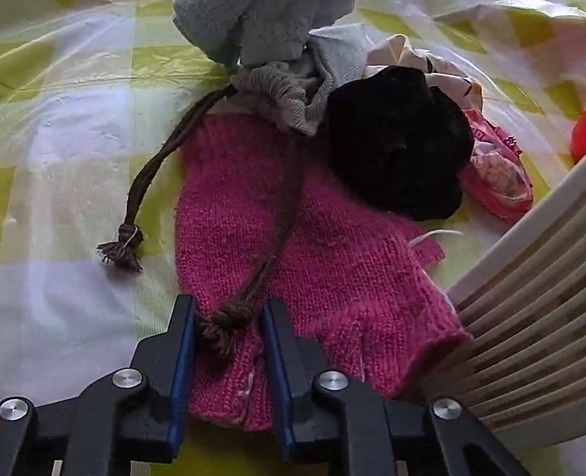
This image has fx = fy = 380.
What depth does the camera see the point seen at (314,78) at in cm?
Around 16.8 cm.
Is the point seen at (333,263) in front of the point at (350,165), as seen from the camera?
yes
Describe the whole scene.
A dark two-fingered gripper reaches in from the bottom of the photo over a pink knitted piece of fabric with brown knotted cords lying on it. Above it are bunched grey, black, cream and pink fabric items, all on a yellow and white checked cloth. A pale slatted object, possibly a basket or crate, stands at the right.
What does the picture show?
It shows a gripper over a pink knitted fabric item with brown cords, beside a small pile of other fabric pieces on a yellow and white checked cloth.
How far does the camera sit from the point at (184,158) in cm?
Depth: 16.0 cm.
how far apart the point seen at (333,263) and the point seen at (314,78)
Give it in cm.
Best guess: 9.0 cm.
